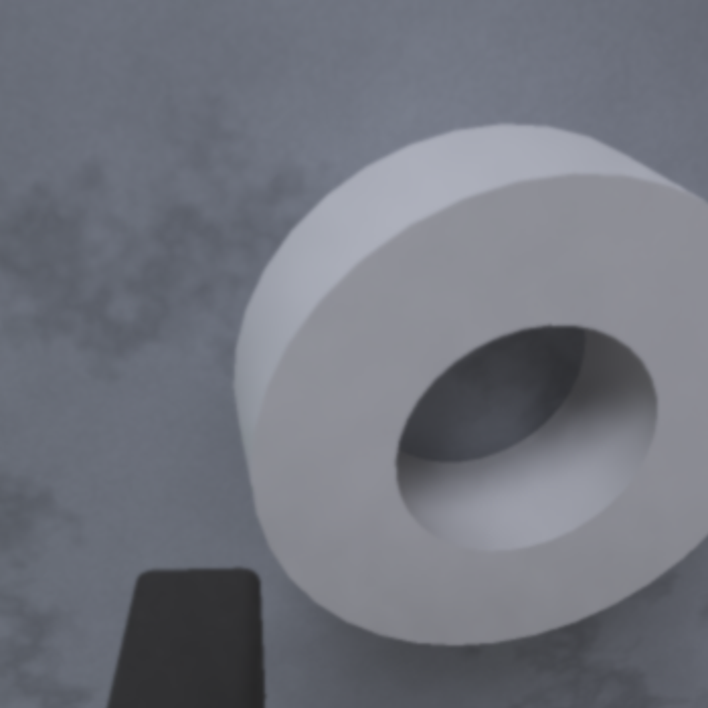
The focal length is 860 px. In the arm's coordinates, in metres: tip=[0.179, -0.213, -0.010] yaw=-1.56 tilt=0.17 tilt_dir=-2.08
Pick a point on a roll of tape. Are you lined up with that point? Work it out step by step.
Roll of tape: pixel (464, 282)
Spot straight below the gripper: (417, 441)
Gap right in the image ~ -0.003 m
Gap up in the image ~ 0.034 m
Image right, in the arm's axes = (cos(yaw), sin(yaw)) = (cos(-1.56), sin(-1.56)) = (0.011, -1.000)
Image up, in the arm's axes = (-sin(yaw), cos(yaw)) = (1.000, 0.011)
Move = gap right * image right + gap up * image up = -0.003 * (0.011, -1.000) + 0.034 * (1.000, 0.011) = (0.034, 0.003) m
Target = tip + move = (0.179, -0.213) + (0.034, 0.003) = (0.213, -0.210) m
Distance to move = sqrt(0.034**2 + 0.003**2) = 0.034 m
Lined up (within 0.02 m)? 0.034 >= 0.02, so no
